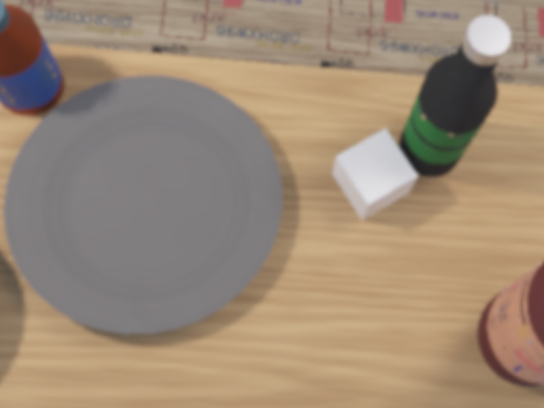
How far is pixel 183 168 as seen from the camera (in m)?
0.794

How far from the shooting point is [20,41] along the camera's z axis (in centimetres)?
71.0

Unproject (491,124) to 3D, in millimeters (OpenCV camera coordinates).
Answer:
(209, -76, 812)

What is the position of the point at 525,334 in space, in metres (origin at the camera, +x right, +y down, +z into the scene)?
(0.184, 0.095, 0.620)

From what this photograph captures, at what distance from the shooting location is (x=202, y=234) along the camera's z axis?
77.7 centimetres

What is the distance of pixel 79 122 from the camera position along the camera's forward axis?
794mm

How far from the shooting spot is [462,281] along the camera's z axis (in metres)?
0.770

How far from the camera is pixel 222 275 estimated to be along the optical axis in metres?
0.758

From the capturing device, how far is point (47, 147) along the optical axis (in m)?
0.786

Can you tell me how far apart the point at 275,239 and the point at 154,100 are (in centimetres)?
16.7

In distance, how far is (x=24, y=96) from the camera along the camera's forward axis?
0.770m
